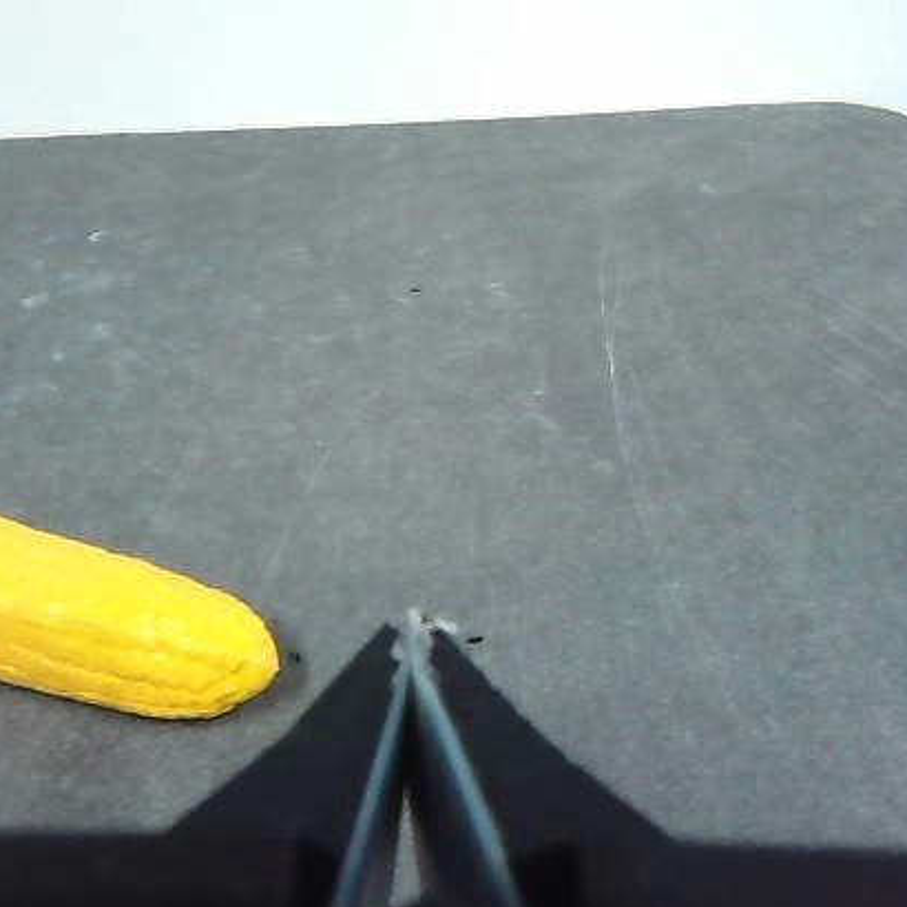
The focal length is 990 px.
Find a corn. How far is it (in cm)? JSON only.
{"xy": [51, 613], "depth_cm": 26.2}
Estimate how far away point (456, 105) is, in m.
0.711
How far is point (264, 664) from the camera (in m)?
0.266
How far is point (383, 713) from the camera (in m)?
0.101
